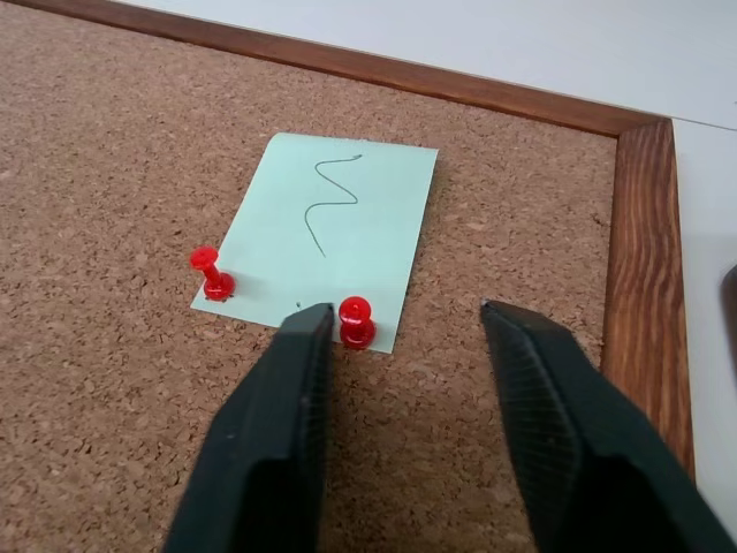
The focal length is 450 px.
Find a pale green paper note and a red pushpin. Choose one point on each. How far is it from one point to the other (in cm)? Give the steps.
Pale green paper note: at (366, 239), depth ≈ 12.1 cm
Red pushpin: at (219, 285), depth ≈ 11.0 cm
Difference across the image ≈ 3.8 cm
Depth difference = 12.1 - 11.0 = 1.1 cm
Distance = sqrt(difference across the image^2 + depth difference^2) = sqrt(3.8^2 + 1.1^2) = 4.0 cm
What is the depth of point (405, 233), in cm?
12.2
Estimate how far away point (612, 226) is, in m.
0.129
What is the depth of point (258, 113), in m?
0.162
